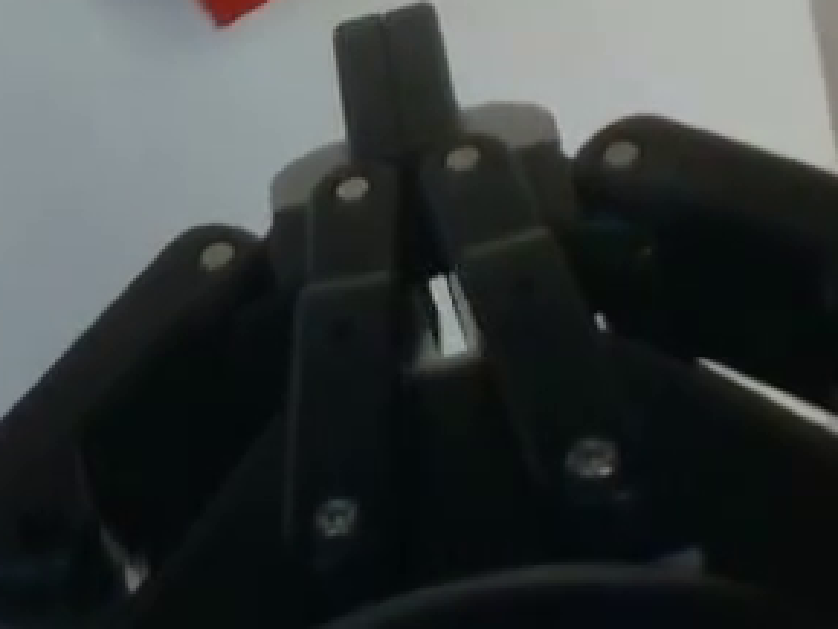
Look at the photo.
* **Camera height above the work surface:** 38 cm
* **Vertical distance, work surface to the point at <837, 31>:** 0 cm
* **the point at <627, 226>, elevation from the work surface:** 23 cm
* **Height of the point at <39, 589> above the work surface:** 26 cm
